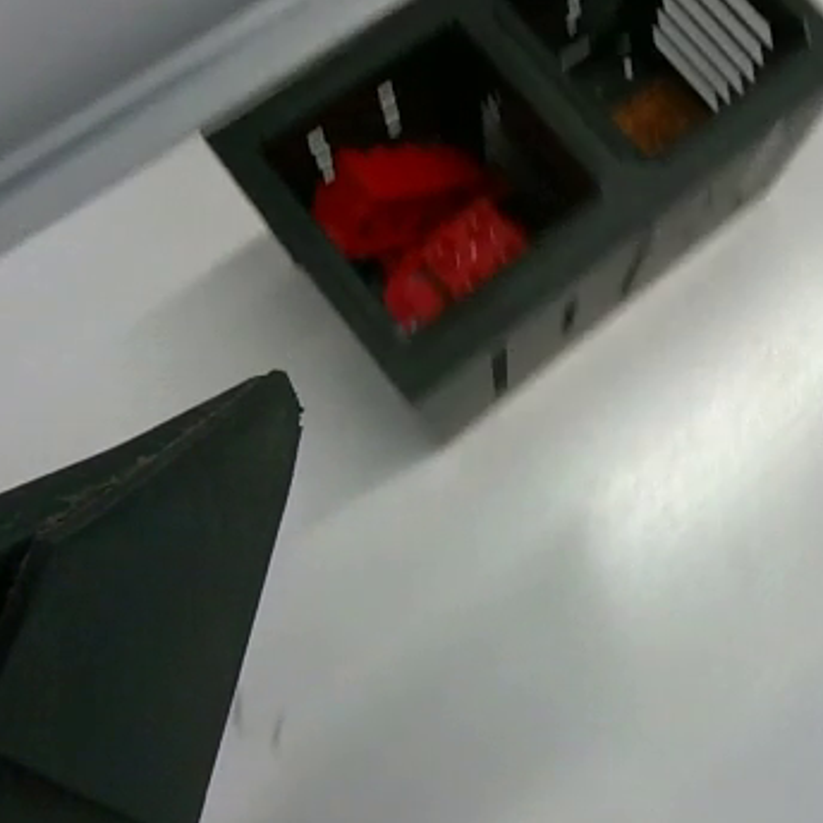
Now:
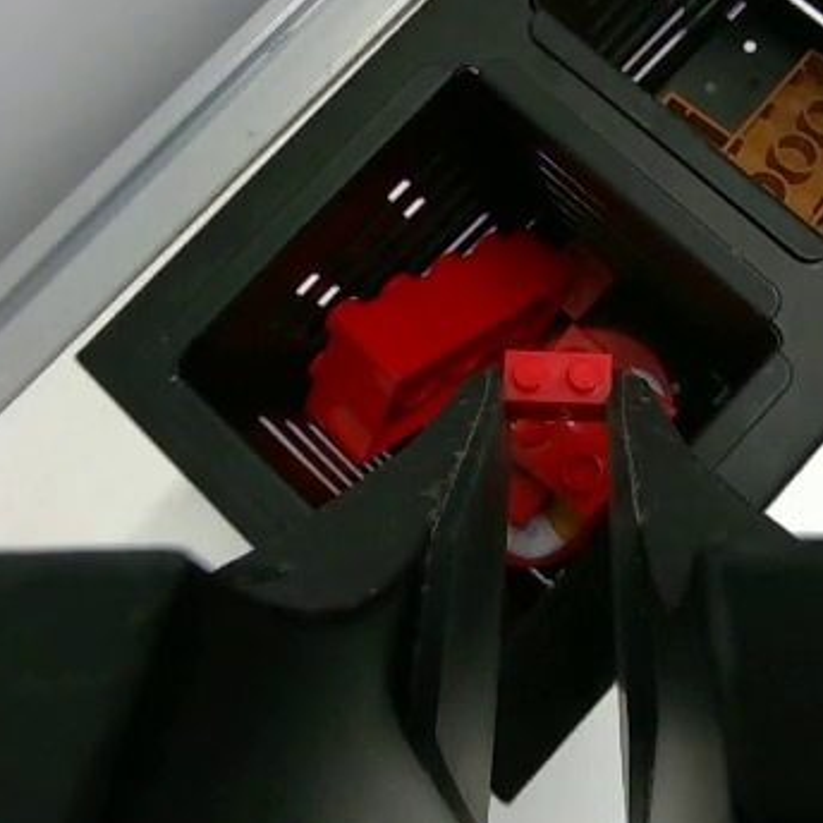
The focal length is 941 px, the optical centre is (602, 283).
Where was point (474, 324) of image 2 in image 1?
[425, 186]
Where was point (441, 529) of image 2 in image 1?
on the gripper
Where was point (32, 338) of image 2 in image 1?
[73, 181]
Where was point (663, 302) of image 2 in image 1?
[543, 192]
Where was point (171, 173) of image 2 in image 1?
[201, 84]
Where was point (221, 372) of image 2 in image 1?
[282, 164]
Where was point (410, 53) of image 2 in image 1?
[427, 8]
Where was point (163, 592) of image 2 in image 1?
on the gripper
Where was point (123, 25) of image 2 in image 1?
out of view
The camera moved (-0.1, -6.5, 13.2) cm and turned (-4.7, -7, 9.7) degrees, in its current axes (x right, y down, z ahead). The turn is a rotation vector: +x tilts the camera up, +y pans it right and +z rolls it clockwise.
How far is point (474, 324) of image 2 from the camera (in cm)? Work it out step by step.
Same point in image 1: (425, 186)
Lens distortion: small
Without the rotation = (425, 186) rotated by (4.7, 7, -9.7) degrees = (520, 131)
Disparity in y = 131 - 324 = -193 px
Pixels from centre = 131 - 283 = -152 px
Depth = (focal length × move down - pixels from centre × move ahead) / disparity = (941 × (-6.5) - (-152) × 13.2) / (-193) = (-6116.5 - (-2006.4)) / (-193) = -4110.1 / (-193) = 21.3 cm
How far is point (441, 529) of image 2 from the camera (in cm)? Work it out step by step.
Same point in image 1: it moves with the camera, so can't triangulate
Estimated depth ≈ 8.7 cm
